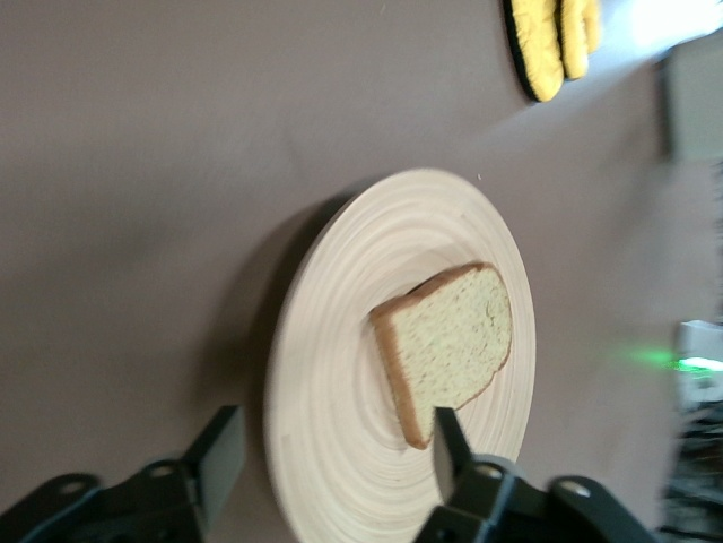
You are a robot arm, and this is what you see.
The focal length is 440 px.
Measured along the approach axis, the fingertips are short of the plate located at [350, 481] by 5 inches.
